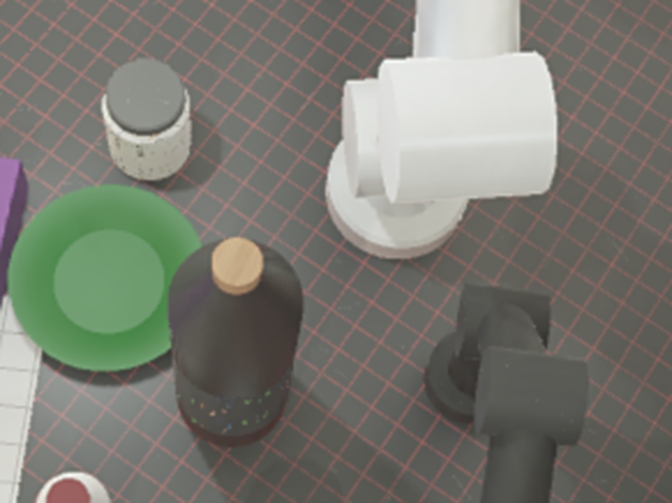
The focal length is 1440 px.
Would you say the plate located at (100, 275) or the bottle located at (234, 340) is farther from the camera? the plate
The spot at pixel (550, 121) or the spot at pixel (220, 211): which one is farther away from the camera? the spot at pixel (220, 211)
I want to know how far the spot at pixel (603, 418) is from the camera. 1160 mm
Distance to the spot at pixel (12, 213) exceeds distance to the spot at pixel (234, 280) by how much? 289 mm
